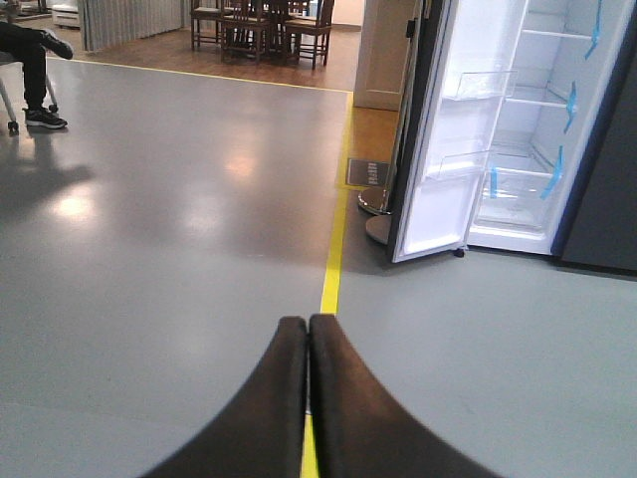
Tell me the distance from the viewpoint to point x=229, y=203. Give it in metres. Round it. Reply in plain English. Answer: Estimated at 2.3 m.
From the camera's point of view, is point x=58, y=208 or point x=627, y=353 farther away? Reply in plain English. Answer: point x=58, y=208
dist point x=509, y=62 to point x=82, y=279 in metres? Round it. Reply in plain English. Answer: Straight line: 1.6 m.
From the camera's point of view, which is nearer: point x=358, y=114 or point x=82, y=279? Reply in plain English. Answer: Going with point x=82, y=279.
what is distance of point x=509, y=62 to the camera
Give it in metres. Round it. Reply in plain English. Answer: 1.7 m or so.
